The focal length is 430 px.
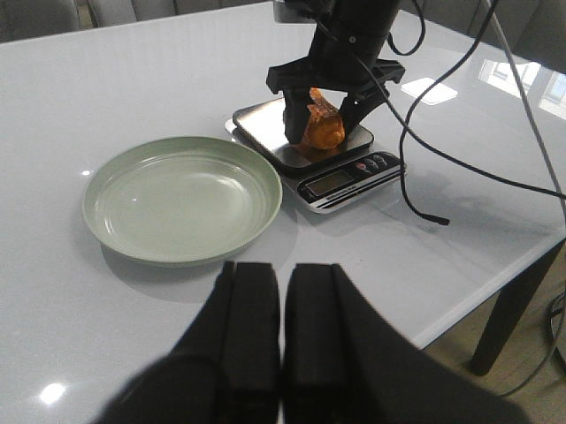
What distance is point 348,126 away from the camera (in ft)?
1.664

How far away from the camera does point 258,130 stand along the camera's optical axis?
0.518 m

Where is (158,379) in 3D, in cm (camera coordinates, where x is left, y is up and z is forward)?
(1.9, -2.8, 6.6)

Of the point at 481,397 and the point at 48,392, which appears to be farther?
the point at 48,392

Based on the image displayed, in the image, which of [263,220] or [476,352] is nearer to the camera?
[263,220]

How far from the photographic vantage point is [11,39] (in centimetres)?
97.5

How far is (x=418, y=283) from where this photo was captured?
16.05 inches

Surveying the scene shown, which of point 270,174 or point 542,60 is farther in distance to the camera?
point 542,60

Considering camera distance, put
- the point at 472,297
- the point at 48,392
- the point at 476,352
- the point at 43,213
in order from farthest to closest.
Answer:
the point at 476,352
the point at 43,213
the point at 472,297
the point at 48,392

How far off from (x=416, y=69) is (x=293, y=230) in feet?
1.575

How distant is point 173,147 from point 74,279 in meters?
0.191

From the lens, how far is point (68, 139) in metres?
0.553

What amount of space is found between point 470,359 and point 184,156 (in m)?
1.007

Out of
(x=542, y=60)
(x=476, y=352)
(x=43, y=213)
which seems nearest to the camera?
(x=43, y=213)

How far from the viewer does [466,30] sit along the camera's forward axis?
111.8cm

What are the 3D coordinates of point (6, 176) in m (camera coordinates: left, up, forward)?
(0.310, 0.018, 0.489)

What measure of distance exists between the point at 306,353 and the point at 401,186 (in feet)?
1.437

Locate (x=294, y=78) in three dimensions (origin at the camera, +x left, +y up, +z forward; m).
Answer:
(-0.011, 0.112, 0.427)

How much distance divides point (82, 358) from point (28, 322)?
0.197 feet

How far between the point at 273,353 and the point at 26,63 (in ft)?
2.592

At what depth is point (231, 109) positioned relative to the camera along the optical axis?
0.634m

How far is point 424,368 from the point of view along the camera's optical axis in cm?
7.0

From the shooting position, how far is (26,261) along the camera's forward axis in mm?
398
